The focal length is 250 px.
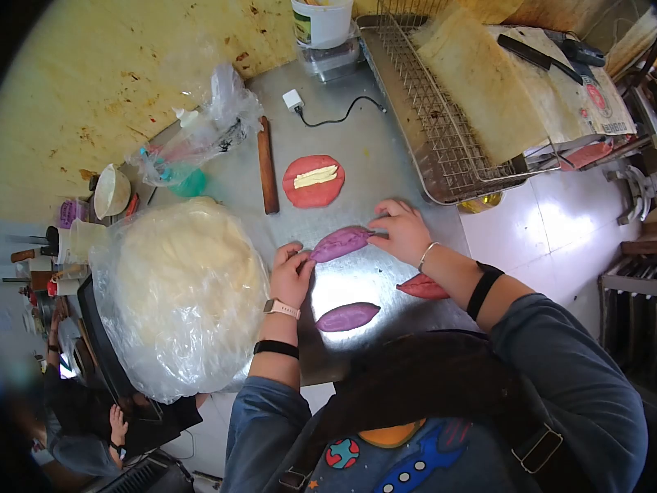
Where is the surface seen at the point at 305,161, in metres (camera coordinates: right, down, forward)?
(-0.051, -0.179, 0.513)

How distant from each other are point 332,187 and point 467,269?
1.001 feet

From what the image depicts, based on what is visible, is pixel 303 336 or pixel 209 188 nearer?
pixel 209 188

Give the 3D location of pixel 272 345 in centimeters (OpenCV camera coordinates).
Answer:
(-9.7, 16.6, 39.8)

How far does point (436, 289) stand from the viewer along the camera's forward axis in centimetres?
42.2

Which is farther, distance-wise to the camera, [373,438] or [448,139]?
[448,139]

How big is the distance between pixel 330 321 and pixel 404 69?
1.893ft

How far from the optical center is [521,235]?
1.134m

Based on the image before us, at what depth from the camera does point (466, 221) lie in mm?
1199

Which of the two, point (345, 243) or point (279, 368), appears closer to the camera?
point (279, 368)

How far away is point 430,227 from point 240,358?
460 mm

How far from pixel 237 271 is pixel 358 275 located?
24.7 centimetres

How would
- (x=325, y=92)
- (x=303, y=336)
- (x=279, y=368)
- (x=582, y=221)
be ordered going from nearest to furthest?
(x=279, y=368), (x=325, y=92), (x=303, y=336), (x=582, y=221)

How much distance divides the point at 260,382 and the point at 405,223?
1.130 ft

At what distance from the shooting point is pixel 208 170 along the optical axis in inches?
22.94

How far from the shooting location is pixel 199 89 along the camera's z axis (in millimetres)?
489

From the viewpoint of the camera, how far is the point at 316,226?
0.516 metres

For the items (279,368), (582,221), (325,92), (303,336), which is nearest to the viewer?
(279,368)

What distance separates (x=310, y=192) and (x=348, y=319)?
0.858ft

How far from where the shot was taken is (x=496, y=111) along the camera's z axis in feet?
1.274

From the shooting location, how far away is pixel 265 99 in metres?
0.569

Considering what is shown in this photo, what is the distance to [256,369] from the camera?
0.361m

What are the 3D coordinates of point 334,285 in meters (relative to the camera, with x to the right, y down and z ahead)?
(0.012, 0.076, 0.497)
